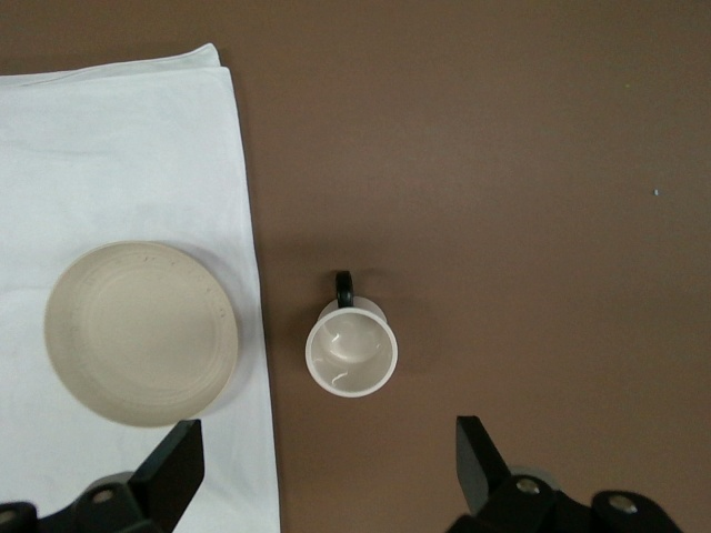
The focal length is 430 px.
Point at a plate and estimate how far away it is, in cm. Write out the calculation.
Position in the image: (141, 324)
Edges: (44, 334), (237, 334)
Size in the image = 237 - 44 = 193 px
True size ≈ 22.7 cm
Depth = focal length * true size / size in the image = 430 * 22.7 / 193 = 50.6 cm
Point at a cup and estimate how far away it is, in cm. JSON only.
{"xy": [351, 344], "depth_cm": 52.6}
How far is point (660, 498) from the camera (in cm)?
55.5
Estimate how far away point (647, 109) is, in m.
0.488
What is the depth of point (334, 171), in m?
0.499
